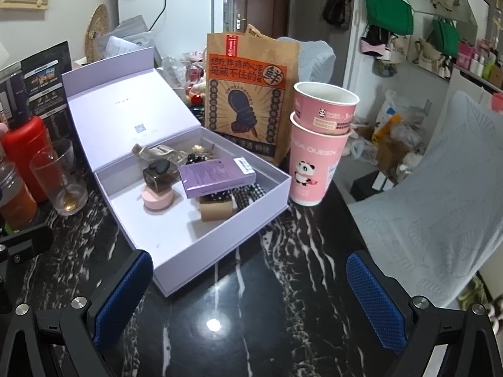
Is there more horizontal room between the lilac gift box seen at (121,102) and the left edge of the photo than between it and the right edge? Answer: no
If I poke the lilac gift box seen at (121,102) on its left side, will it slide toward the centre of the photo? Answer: yes
